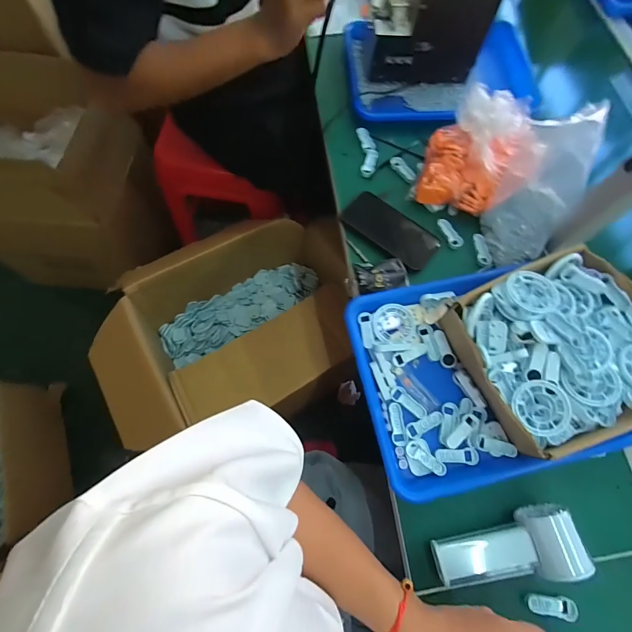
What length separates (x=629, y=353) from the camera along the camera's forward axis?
400 millimetres

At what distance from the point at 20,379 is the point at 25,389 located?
0.03 m

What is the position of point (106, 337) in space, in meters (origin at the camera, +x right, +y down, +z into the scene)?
(-0.410, 0.041, 0.672)

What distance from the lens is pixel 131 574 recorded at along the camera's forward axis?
10.9cm

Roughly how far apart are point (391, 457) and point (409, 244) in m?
0.37

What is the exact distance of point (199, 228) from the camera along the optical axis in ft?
4.22

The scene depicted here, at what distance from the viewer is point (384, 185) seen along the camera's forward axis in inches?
21.88

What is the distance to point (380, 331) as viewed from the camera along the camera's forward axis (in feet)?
1.52

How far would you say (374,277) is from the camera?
0.47 meters

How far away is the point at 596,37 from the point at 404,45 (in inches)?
22.75

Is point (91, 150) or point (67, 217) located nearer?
point (91, 150)

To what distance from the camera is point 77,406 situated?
106.1 cm

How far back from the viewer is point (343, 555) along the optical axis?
0.966 feet

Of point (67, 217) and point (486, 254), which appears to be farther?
point (67, 217)

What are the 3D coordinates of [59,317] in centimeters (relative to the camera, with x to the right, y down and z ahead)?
(-75.8, 0.5, 101.5)

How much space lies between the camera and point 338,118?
0.59m

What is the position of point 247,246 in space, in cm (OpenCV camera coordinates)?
(-15.7, -15.9, 78.8)

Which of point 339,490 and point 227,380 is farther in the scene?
point 227,380

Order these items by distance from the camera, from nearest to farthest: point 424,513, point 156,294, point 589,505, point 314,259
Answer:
point 424,513 < point 589,505 < point 156,294 < point 314,259

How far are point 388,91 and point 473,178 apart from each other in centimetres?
25.5

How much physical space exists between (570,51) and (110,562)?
1280 millimetres

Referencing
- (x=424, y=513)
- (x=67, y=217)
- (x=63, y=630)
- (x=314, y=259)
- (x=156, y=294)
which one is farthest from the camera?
(x=67, y=217)

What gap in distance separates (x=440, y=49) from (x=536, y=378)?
0.52 m
